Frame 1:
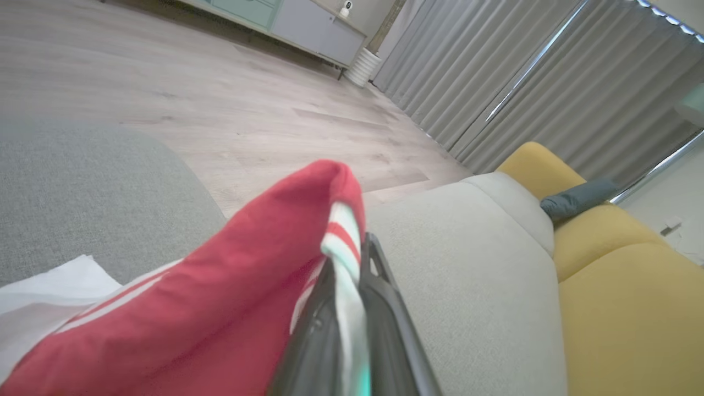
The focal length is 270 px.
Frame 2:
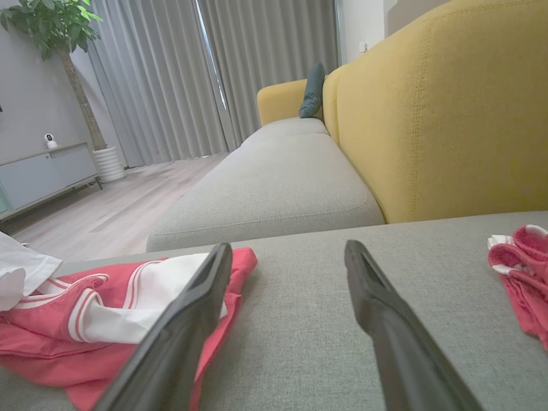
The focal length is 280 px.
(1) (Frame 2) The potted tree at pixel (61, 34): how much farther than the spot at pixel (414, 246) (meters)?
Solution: About 2.61 meters.
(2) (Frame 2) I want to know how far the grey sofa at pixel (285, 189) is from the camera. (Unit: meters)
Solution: About 0.69 meters.
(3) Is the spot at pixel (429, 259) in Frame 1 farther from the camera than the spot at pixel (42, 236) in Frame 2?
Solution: No.
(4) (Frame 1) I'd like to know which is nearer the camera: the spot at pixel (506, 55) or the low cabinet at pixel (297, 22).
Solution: The low cabinet at pixel (297, 22).
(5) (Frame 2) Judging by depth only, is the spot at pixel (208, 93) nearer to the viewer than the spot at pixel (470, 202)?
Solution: No.
